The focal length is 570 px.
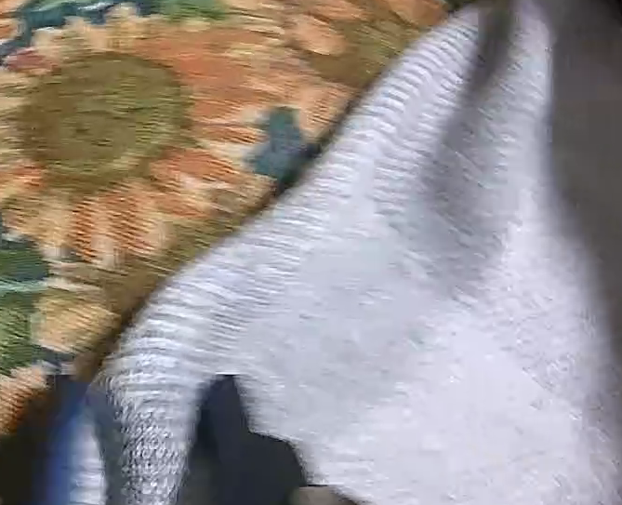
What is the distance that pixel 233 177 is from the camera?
0.15m

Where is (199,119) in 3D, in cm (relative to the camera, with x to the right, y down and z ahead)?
(-3.0, -3.7, 15.3)

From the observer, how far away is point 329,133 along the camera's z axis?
0.16 m

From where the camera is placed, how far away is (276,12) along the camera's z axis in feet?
0.57

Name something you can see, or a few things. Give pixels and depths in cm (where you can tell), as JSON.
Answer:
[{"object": "white knit garment", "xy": [475, 259]}, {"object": "sunflower-print cloth", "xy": [57, 27], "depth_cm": 15.4}]

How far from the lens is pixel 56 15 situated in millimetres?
156

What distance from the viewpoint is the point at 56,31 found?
0.505 feet

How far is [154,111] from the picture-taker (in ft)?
0.50

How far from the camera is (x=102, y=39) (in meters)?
0.16

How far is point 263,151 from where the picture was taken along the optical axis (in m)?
0.15
